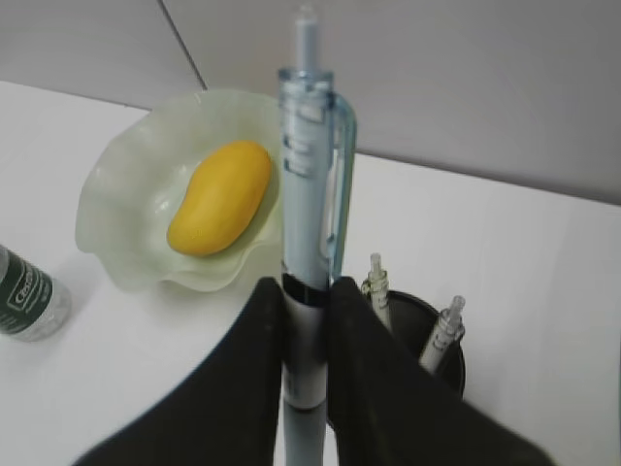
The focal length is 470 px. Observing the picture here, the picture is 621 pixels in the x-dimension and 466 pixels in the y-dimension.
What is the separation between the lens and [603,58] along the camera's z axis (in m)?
0.285

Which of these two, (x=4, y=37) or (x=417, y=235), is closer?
(x=417, y=235)

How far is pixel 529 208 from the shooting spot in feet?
1.250

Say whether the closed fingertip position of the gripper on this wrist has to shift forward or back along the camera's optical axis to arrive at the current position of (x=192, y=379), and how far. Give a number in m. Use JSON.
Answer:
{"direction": "back", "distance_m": 0.044}

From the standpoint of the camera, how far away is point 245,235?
1.420ft

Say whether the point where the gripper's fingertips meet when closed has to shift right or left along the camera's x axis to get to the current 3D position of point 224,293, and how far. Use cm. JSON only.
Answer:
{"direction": "left", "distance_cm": 7.3}

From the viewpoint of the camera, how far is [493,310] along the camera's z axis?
34.6 cm

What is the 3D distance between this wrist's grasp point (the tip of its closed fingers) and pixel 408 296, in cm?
15.7

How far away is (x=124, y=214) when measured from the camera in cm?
44.7

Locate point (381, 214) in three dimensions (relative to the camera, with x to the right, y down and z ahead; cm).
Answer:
(6.0, -0.1, 40.8)

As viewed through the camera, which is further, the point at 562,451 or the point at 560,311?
the point at 560,311

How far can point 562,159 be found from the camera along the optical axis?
1.200 ft

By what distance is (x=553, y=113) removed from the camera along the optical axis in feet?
1.091

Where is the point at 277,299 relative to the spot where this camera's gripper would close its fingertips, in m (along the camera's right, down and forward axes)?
(-0.006, -0.007, -0.016)

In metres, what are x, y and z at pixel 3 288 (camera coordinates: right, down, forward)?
(-0.231, 0.055, 0.358)

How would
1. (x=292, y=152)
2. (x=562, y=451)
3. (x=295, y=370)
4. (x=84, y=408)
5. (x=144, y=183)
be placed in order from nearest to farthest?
(x=292, y=152) < (x=295, y=370) < (x=562, y=451) < (x=84, y=408) < (x=144, y=183)

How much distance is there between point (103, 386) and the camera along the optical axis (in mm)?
380

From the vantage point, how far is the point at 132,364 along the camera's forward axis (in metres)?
0.384

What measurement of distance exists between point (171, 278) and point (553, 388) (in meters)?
0.281

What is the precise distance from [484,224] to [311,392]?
297 mm

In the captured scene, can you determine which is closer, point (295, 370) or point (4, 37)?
point (295, 370)

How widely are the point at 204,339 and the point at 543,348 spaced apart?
0.822 ft

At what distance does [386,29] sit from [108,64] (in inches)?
12.90

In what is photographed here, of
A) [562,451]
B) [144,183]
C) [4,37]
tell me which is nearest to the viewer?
[562,451]

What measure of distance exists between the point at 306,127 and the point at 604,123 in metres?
0.309

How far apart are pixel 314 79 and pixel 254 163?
0.336m

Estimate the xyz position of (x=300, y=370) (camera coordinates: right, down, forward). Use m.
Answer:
(-0.003, 0.038, 0.117)
